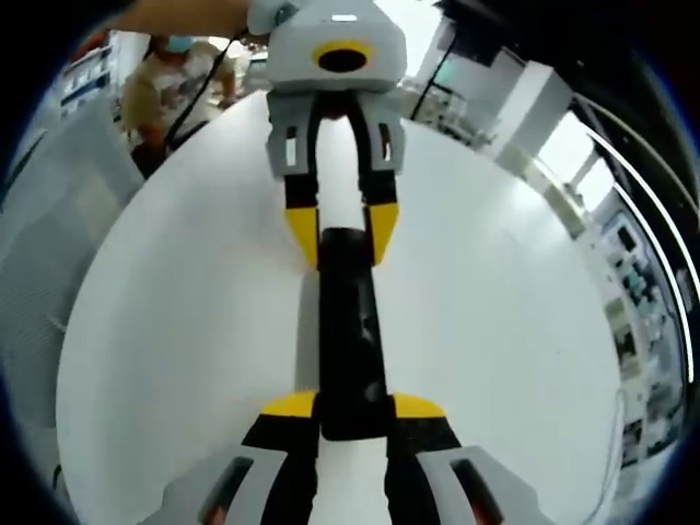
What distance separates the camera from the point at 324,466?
0.11 meters

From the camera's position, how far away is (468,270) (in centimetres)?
25.1

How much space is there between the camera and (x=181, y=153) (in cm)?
23.2

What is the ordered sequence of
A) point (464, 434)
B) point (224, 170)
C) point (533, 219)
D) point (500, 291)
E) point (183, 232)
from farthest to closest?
point (533, 219)
point (500, 291)
point (224, 170)
point (183, 232)
point (464, 434)

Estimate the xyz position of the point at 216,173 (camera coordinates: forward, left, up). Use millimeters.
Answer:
(224, 165, 131)

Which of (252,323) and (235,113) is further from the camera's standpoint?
(235,113)

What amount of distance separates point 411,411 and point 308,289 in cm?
12.3

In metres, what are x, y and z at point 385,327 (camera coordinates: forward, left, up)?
(0.181, -0.027, -0.037)

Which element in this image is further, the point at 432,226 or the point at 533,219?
the point at 533,219

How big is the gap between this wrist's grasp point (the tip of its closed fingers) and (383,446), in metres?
0.06

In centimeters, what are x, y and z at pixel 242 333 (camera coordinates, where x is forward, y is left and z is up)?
(14.7, 7.7, -3.7)

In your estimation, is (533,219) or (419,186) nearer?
(419,186)

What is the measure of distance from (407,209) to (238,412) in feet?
0.91

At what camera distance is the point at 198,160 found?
0.23 metres

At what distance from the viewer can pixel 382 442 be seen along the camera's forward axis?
13.2 cm

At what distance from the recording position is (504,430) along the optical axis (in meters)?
0.15

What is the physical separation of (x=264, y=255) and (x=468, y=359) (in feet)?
0.67

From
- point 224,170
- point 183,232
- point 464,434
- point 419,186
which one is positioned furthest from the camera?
point 419,186

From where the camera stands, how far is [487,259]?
27.8 centimetres

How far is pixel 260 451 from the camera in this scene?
0.06 m

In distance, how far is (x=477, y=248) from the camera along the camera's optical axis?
11.13 inches

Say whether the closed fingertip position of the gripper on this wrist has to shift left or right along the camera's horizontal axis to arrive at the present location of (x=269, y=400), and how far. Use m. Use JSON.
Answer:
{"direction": "left", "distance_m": 0.065}

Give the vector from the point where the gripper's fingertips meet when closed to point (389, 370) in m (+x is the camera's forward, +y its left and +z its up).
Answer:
(0.035, -0.017, -0.012)

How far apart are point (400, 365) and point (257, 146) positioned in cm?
33.4

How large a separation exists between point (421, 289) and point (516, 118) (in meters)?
3.68

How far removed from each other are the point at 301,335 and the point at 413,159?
1.250 feet

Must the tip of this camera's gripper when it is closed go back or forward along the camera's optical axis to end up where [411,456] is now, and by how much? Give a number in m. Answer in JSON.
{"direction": "back", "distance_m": 0.072}
